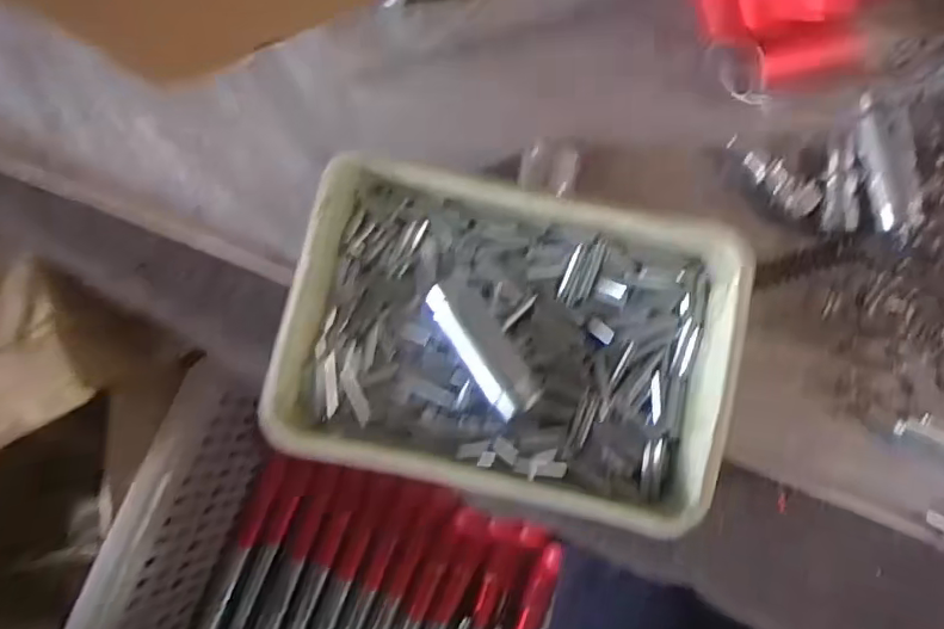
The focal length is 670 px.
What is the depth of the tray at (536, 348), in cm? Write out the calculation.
Edges: (287, 296), (734, 397)
True span ≈ 21.6 cm
Span in pixels = sqrt((734 - 287)^2 + (397 - 296)^2) = 458 px
Distance = focal length * true span / span in pixels = 670 * 21.6 / 458 = 31.6 cm
